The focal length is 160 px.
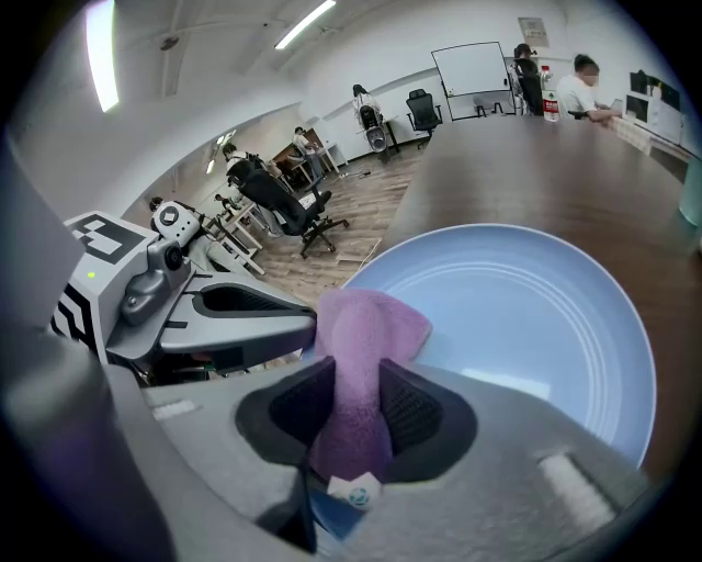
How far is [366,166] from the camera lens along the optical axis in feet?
11.354

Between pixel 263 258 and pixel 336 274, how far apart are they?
5.974 ft

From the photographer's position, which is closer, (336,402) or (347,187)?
(336,402)

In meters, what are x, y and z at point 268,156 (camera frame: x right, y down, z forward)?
(-2.661, -3.681, 4.110)

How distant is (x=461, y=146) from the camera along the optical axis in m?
0.329

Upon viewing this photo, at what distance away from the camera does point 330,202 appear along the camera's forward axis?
9.340ft

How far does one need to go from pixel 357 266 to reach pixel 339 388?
1361mm

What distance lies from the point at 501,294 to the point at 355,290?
11.8 cm

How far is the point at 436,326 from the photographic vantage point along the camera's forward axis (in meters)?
0.124

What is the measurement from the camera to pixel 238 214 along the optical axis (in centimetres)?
268.9

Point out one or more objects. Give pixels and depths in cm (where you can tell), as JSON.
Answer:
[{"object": "round pale blue plate", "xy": [528, 319]}, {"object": "folded purple terry cloth", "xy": [368, 324], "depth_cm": 10.6}]

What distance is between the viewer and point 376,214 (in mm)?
1864

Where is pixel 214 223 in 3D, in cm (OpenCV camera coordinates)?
(-269.0, -101.1, 254.5)

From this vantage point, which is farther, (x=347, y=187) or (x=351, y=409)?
(x=347, y=187)

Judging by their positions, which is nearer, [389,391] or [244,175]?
[389,391]

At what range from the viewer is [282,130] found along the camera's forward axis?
11.722 ft

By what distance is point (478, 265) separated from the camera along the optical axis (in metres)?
0.127

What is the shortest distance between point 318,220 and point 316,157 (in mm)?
3095
